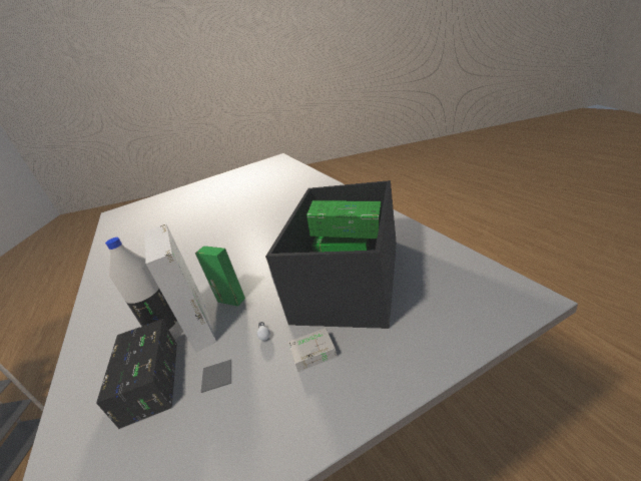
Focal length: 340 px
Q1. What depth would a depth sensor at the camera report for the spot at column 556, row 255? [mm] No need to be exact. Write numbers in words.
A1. one thousand eight hundred eighty-six millimetres

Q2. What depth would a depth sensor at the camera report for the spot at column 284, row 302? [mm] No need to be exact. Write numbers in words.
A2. eight hundred thirty-eight millimetres

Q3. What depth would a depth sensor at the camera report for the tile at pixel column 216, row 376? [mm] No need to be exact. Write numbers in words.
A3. seven hundred seventy-nine millimetres

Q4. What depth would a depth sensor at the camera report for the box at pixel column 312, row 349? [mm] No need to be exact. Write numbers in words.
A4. seven hundred sixty millimetres

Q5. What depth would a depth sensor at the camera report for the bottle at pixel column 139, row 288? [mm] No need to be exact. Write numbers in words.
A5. eight hundred eighteen millimetres

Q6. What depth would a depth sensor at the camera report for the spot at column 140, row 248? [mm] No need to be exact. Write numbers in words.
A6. one thousand four hundred sixty-five millimetres

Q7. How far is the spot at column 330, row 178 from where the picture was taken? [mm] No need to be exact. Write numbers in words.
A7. one thousand seven hundred thirty-three millimetres

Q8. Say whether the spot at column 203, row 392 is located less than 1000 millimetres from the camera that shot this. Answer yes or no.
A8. yes

